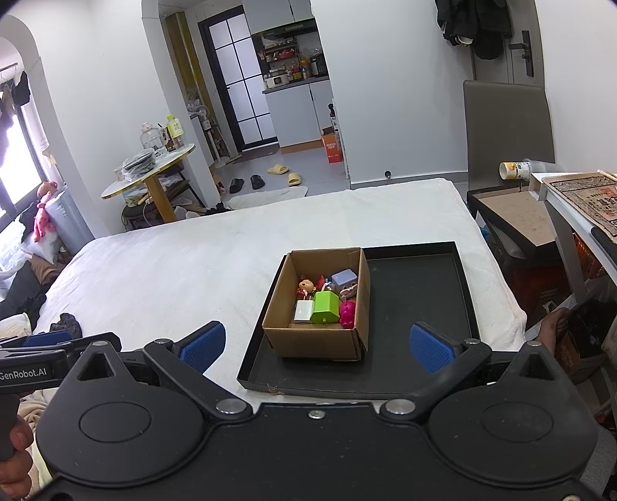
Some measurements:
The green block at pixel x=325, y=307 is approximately 4.4 centimetres in width.
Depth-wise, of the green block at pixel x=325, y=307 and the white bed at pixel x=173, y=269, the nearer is the green block.
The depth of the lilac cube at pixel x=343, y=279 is 52.4 centimetres.
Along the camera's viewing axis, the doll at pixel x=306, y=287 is 55.5 centimetres out.
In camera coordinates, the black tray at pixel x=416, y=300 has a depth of 50.2 centimetres.
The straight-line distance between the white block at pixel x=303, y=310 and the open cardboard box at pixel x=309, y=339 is 11.1 centimetres.
